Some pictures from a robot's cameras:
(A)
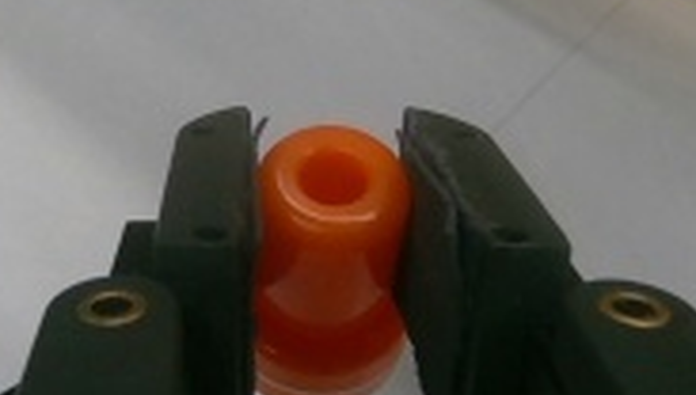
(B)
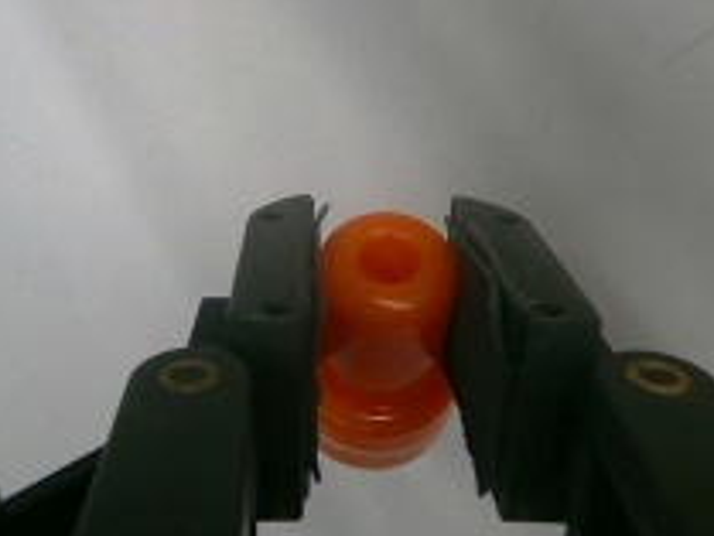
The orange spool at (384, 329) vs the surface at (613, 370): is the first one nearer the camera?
no
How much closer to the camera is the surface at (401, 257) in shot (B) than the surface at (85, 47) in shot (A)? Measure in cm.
9.9 cm
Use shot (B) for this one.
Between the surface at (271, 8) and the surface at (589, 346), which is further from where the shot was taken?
the surface at (271, 8)
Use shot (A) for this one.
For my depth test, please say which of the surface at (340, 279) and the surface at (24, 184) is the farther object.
the surface at (24, 184)
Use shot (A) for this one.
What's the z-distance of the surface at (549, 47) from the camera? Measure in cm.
21.2 cm
